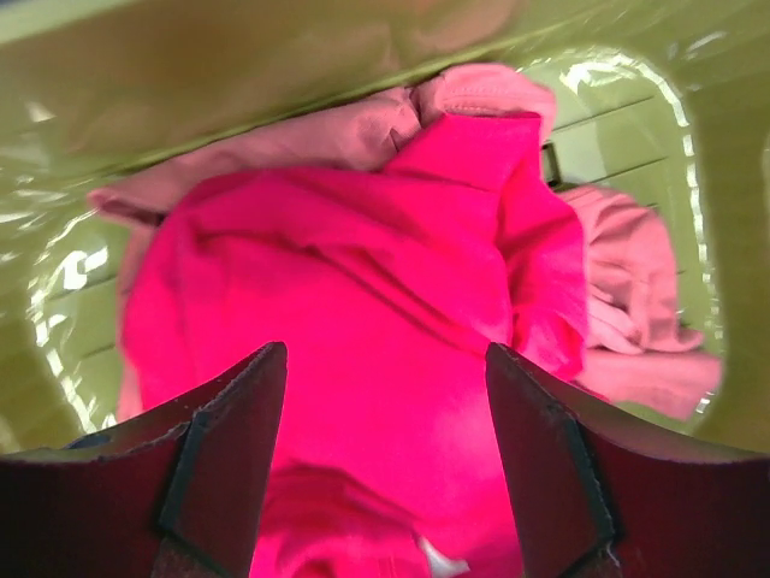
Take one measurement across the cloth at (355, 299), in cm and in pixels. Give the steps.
Actual size ≈ 17.1 cm
Edge pixels: (156, 237), (579, 369)
Size in the image = √((579 - 156)² + (369 - 237)²) = 443 px
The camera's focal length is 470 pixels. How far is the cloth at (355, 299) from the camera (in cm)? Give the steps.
Depth = focal length · actual size / size in the image = 470 · 17.1 / 443 = 18.1 cm
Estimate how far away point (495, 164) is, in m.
0.18
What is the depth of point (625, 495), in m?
0.06
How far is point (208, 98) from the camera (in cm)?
15.9
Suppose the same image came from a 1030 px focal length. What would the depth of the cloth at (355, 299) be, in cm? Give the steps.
Depth = focal length · actual size / size in the image = 1030 · 17.1 / 443 = 39.8 cm
